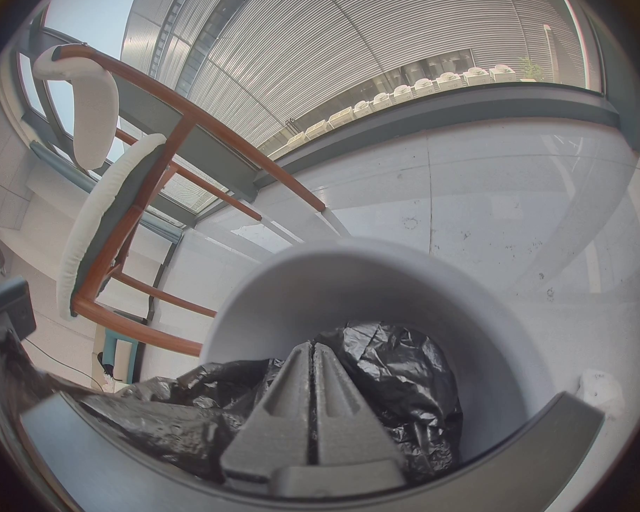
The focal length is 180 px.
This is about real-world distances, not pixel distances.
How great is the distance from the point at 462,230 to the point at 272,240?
52.7cm

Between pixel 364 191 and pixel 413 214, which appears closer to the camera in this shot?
pixel 413 214

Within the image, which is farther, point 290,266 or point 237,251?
point 237,251

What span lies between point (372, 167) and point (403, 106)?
0.215 m

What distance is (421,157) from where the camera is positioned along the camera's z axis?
367 millimetres

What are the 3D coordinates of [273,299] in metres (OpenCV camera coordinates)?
(-0.038, 0.036, 0.144)

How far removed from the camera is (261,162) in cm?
35.4

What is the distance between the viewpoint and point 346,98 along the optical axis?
0.446m

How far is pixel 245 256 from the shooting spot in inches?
26.88

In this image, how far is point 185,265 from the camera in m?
1.373

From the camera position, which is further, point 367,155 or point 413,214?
point 367,155

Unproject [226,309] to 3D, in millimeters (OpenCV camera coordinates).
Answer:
(-80, 46, 142)

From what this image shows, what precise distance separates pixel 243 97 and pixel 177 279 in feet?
5.353

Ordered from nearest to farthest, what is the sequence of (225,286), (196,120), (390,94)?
(196,120) < (390,94) < (225,286)

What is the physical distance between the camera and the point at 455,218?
0.906 feet

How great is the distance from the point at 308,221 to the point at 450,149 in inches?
16.28

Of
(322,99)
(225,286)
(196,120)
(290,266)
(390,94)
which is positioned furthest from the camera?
(225,286)

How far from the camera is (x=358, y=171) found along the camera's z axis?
1.575ft

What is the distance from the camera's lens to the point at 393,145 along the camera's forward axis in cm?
43.6

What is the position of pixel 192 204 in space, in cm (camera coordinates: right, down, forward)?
(-129.6, -52.2, 157.8)

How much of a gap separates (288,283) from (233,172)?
87.1 cm

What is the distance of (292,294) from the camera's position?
143 mm

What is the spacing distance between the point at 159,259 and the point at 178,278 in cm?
129.2
